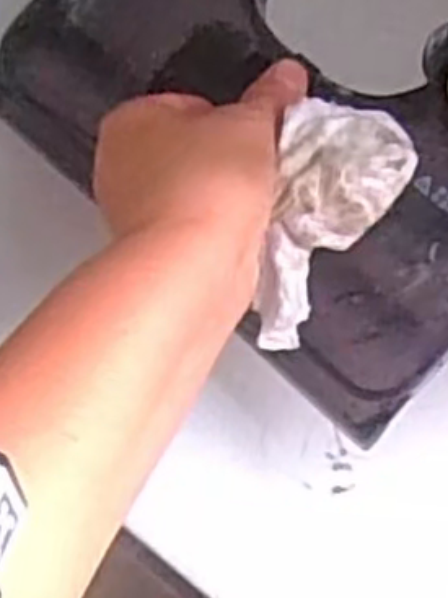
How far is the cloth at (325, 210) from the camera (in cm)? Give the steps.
Opposite edges: (332, 101), (295, 350)
Physical size ≈ 10.4 cm
Size in the image = √((332 - 295)² + (350 - 101)²) = 252 px
Focal length ≈ 1080 px
Distance from the camera = focal length × physical size / size in the image = 1080 × 10.4 / 252 = 44.6 cm
